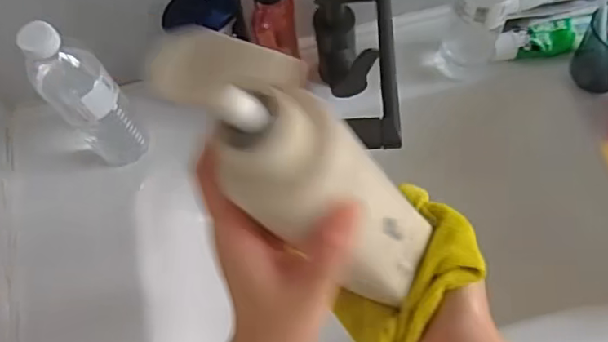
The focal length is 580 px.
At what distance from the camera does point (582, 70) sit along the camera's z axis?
2.194 feet

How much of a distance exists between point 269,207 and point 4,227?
0.51m

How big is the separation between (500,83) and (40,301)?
67.0cm

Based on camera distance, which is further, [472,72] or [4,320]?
[472,72]

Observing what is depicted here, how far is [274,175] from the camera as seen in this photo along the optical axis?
25.1 centimetres

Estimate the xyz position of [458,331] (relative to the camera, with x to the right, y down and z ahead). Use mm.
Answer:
(100, 102, 367)

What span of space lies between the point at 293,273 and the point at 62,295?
1.489 ft

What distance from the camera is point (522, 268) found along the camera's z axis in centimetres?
89.4

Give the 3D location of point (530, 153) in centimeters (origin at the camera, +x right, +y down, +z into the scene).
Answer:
(34.3, -2.8, 84.2)

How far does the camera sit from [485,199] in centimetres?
92.0

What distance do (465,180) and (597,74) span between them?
315 millimetres

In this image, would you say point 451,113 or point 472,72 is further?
point 451,113

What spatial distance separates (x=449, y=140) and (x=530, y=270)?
239 mm

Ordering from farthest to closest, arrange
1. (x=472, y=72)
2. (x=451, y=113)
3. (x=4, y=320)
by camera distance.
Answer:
1. (x=451, y=113)
2. (x=472, y=72)
3. (x=4, y=320)

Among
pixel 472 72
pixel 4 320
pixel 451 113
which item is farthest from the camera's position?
pixel 451 113

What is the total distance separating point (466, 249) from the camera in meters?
0.38

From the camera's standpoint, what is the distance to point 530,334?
0.80 metres

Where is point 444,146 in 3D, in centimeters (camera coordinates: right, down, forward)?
(23.5, -4.2, 93.7)

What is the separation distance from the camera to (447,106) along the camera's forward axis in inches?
35.94

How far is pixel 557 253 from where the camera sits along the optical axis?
2.751 feet

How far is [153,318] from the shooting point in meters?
0.66

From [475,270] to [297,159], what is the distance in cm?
17.8
